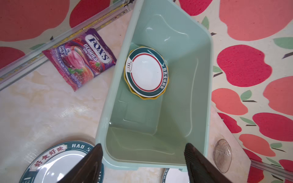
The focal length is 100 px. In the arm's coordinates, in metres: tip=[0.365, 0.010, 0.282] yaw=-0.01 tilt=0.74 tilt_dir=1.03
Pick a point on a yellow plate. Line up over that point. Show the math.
Yellow plate: at (147, 98)
Spot straight below the gripper: (108, 119)
Offset right in the image ≈ 0.128 m
Offset up in the image ≈ 0.065 m
Image right, in the arm's axes = (cos(yaw), sin(yaw)) = (cos(-0.01), sin(-0.01)) = (1.000, -0.010)
Image up, in the arm's axes = (-sin(yaw), cos(yaw)) = (0.010, 1.000)
Move = offset right × image right + offset up × image up = 0.128 × (1.000, -0.010) + 0.065 × (0.010, 1.000) = (0.129, 0.064) m
Goal = tip + move = (0.365, 0.010) + (0.129, 0.064) = (0.494, 0.074) m
Distance to move = √(0.129² + 0.064²) = 0.144 m
Lined up already (within 0.02 m)? 0.144 ≥ 0.02, so no
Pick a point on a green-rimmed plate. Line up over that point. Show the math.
Green-rimmed plate: at (145, 72)
Spot straight below the gripper: (108, 119)
Offset right in the image ≈ 0.128 m
Offset up in the image ≈ 0.161 m
Image right, in the arm's axes = (cos(yaw), sin(yaw)) = (cos(-0.01), sin(-0.01)) = (1.000, -0.010)
Image up, in the arm's axes = (-sin(yaw), cos(yaw)) = (0.010, 1.000)
Move = offset right × image right + offset up × image up = 0.128 × (1.000, -0.010) + 0.161 × (0.010, 1.000) = (0.130, 0.160) m
Goal = tip + move = (0.365, 0.010) + (0.130, 0.160) = (0.495, 0.170) m
Distance to move = √(0.130² + 0.160²) = 0.206 m
Lined up already (within 0.02 m)? 0.206 ≥ 0.02, so no
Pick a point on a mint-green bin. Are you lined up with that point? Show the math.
Mint-green bin: at (182, 71)
Spot straight below the gripper: (108, 119)
Offset right in the image ≈ 0.246 m
Offset up in the image ≈ 0.159 m
Image right, in the arm's axes = (cos(yaw), sin(yaw)) = (cos(-0.01), sin(-0.01)) = (1.000, -0.010)
Image up, in the arm's axes = (-sin(yaw), cos(yaw)) = (0.010, 1.000)
Move = offset right × image right + offset up × image up = 0.246 × (1.000, -0.010) + 0.159 × (0.010, 1.000) = (0.248, 0.157) m
Goal = tip + move = (0.365, 0.010) + (0.248, 0.157) = (0.613, 0.167) m
Distance to move = √(0.248² + 0.157²) = 0.294 m
Lined up (within 0.02 m)? 0.294 ≥ 0.02, so no
